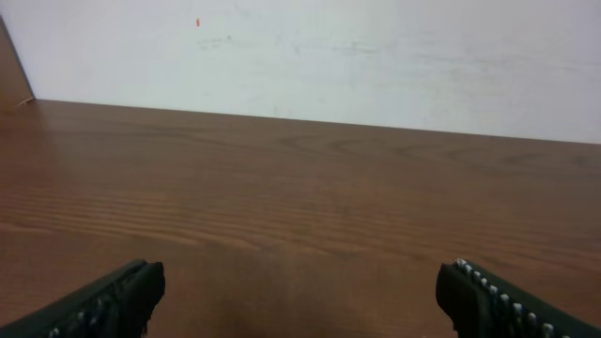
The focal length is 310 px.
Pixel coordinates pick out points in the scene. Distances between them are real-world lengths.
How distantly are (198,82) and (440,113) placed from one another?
0.462 metres

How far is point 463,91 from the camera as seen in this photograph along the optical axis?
1.837 feet

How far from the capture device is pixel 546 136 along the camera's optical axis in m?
0.603

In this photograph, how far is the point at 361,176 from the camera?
44.8cm

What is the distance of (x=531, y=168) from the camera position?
0.506 m

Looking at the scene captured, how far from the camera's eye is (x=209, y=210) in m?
0.362

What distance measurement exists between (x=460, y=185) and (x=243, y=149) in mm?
335

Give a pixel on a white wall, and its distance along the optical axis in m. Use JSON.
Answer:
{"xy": [377, 56], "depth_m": 0.534}

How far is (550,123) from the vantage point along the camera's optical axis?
1.931 ft

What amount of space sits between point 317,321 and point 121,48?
22.00 inches

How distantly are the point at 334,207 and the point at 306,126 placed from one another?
0.241 metres

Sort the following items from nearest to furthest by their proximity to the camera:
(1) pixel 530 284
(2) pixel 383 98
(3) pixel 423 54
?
(1) pixel 530 284, (3) pixel 423 54, (2) pixel 383 98

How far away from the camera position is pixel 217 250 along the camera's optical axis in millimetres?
311

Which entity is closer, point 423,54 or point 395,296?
point 395,296

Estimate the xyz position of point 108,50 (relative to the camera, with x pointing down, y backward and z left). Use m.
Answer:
(-0.214, -0.542, 0.349)

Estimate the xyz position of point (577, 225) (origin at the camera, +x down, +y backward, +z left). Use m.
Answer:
(0.072, -0.386, -0.352)

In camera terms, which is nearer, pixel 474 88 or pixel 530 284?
pixel 530 284

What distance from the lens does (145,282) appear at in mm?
90
